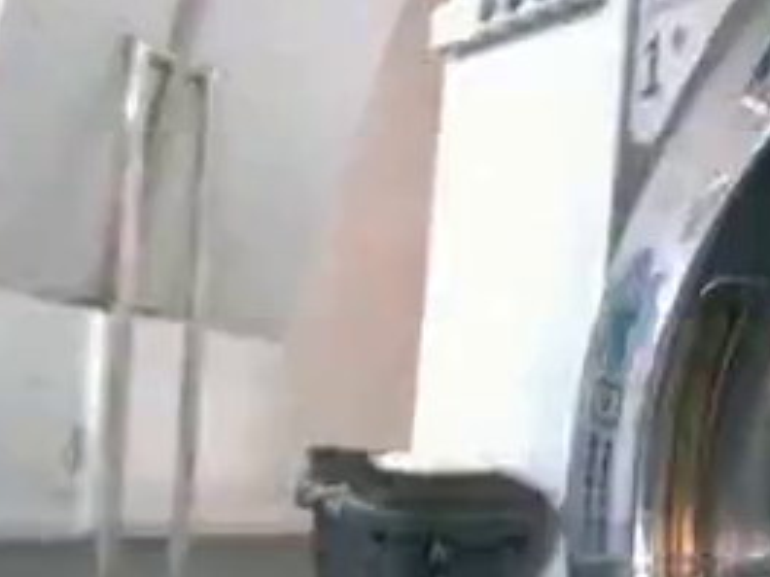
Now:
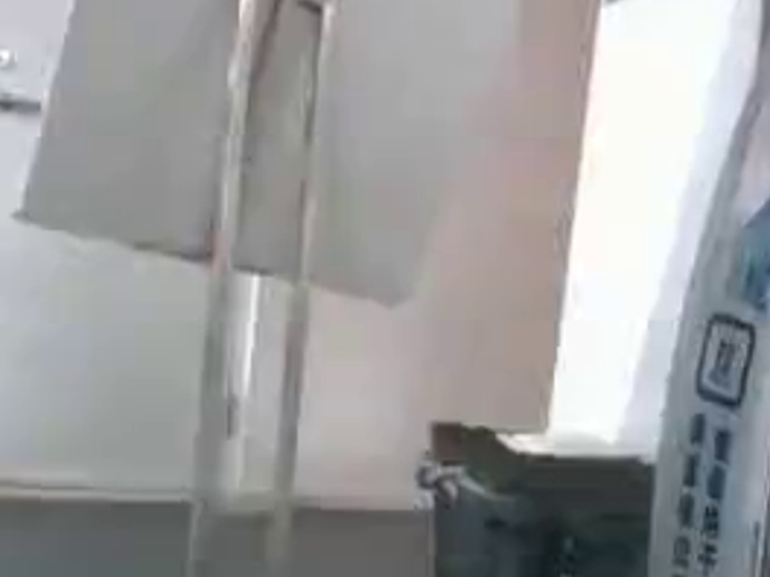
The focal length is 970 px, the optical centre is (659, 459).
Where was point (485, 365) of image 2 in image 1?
[343, 388]
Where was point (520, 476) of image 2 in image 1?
[396, 492]
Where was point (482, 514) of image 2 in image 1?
[365, 527]
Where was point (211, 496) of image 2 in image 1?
[112, 526]
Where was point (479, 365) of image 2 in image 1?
[334, 390]
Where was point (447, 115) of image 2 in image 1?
[319, 170]
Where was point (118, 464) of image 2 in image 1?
out of view
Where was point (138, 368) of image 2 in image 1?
out of view
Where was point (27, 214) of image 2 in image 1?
out of view
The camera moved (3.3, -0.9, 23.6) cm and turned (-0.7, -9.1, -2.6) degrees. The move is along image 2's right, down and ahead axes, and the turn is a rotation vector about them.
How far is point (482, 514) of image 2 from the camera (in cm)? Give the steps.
Same point in image 1: (365, 527)
Lens distortion: small
Without the rotation = (365, 527) rotated by (0.7, 9.1, 2.6) degrees = (525, 503)
Parallax in x = 525 − 482 = 43 px
Pixels from centre = 525 − 659 = -134 px
Depth = (focal length × move right − pixels from centre × move ahead) / parallax = (970 × 3.3 − (-134) × 23.6) / 43 = (3201 − (-3162.4)) / 43 = 6363.4 / 43 = 148.0 cm
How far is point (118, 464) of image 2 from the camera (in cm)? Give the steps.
Same point in image 1: out of view, so can't triangulate
Depth ≈ 290.9 cm
